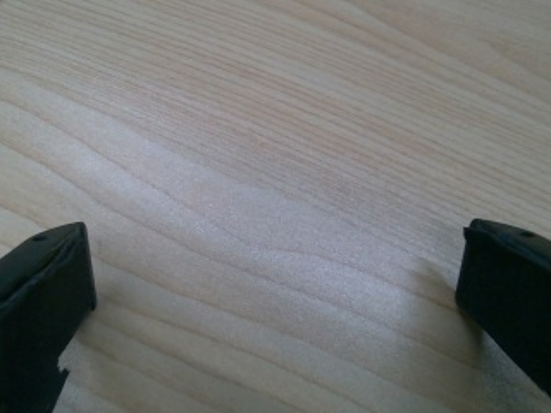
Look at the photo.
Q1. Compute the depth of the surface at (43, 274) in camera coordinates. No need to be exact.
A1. ~0.06 meters

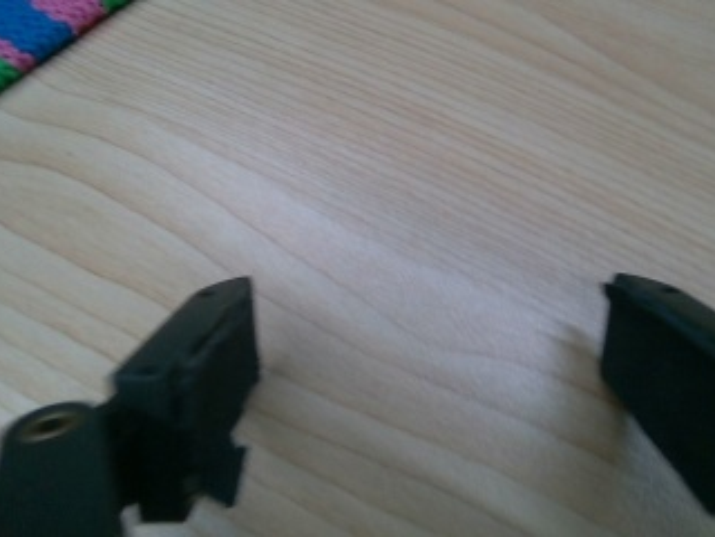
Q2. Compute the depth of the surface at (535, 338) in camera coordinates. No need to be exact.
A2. ~0.11 meters

